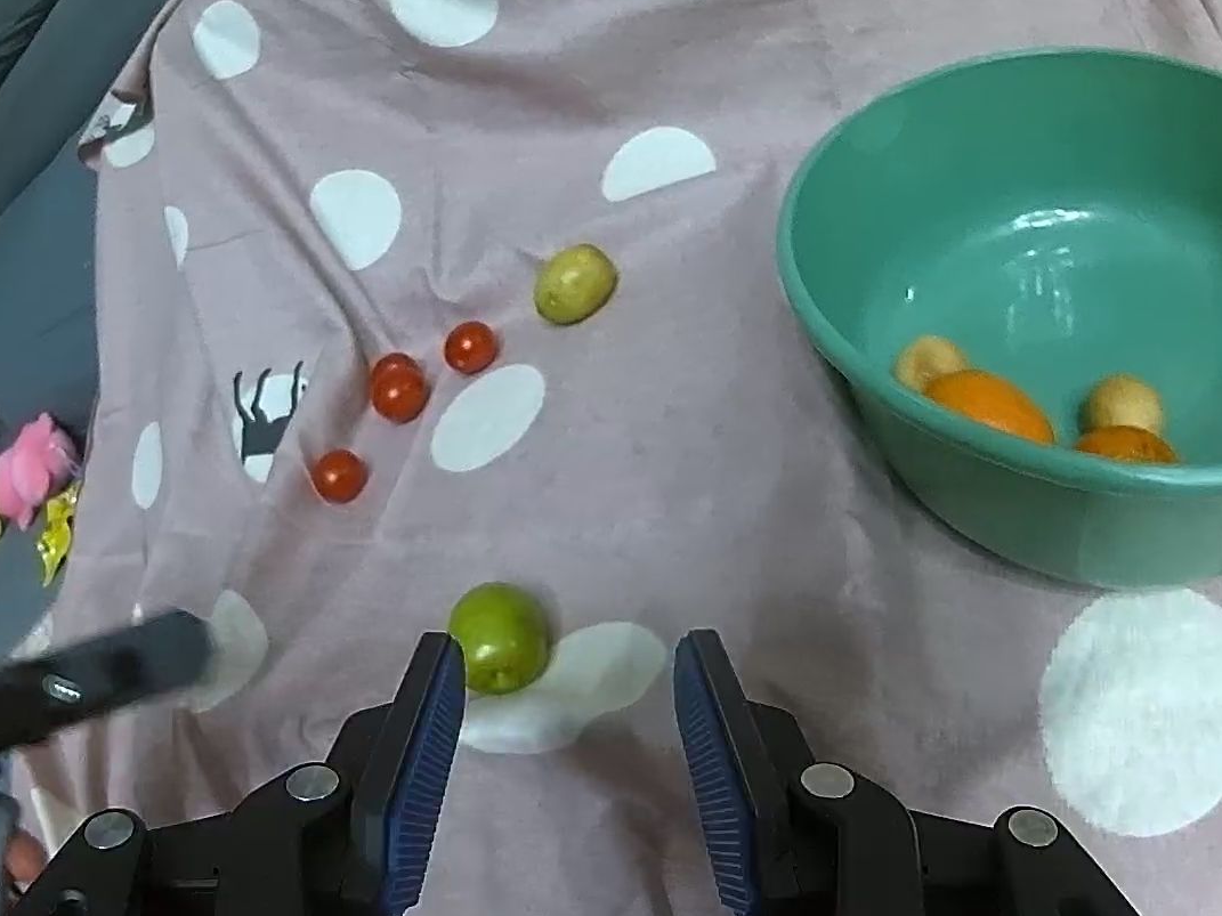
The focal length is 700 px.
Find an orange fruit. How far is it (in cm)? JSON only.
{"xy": [987, 399], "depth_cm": 16.8}
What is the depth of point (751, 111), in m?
0.373
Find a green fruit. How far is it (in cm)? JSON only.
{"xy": [575, 281], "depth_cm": 35.3}
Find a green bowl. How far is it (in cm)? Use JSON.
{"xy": [1082, 219], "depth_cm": 21.8}
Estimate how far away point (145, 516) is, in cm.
49.2
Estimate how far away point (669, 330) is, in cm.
32.0
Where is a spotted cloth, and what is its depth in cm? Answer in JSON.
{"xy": [511, 33], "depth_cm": 36.8}
